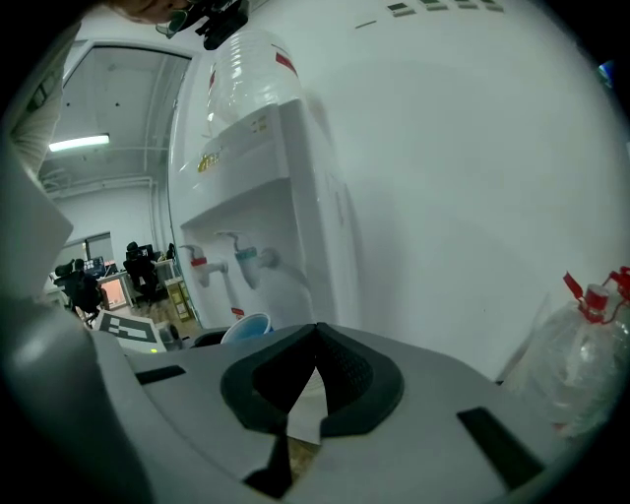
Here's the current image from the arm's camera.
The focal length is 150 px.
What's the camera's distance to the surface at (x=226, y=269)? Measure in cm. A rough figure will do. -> 24 cm
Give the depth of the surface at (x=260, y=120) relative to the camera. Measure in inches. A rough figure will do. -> 5 in
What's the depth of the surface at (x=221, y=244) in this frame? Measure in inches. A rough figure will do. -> 9 in
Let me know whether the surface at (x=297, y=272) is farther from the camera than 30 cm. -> No
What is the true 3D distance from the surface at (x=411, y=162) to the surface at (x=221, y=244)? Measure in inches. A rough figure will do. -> 18 in
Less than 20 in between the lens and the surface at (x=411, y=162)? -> Yes
